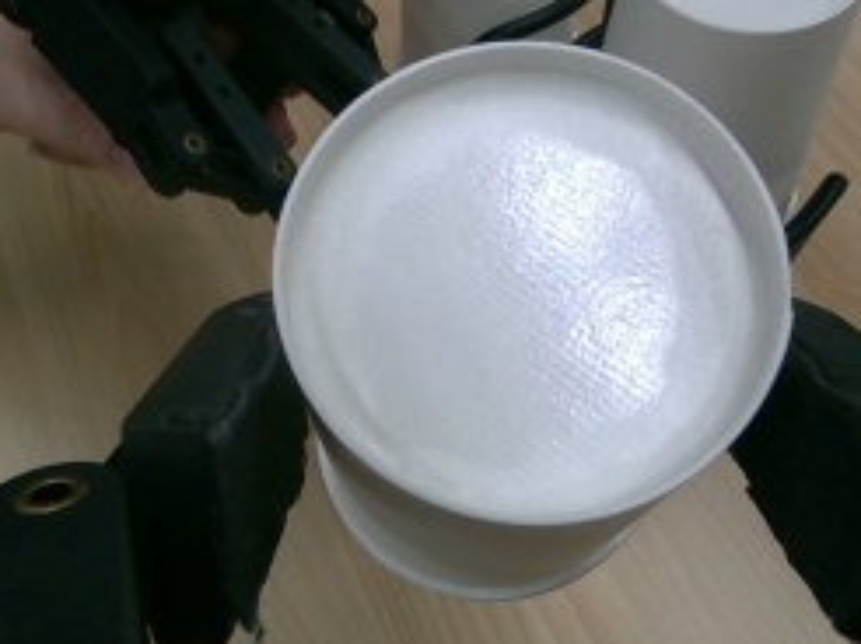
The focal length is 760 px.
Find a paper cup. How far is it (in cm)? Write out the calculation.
Pixel: (533, 271)
Edges: (344, 117), (678, 486)
Span in pixels = sqrt((678 - 344)^2 + (486 - 117)^2) = 498 px
Actual span ≈ 5.5 cm
Distance from the camera = focal length * actual span / span in pixels = 760 * 5.5 / 498 = 8.4 cm
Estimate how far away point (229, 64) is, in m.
0.23
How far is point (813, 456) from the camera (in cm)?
8.0
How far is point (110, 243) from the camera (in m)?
0.38
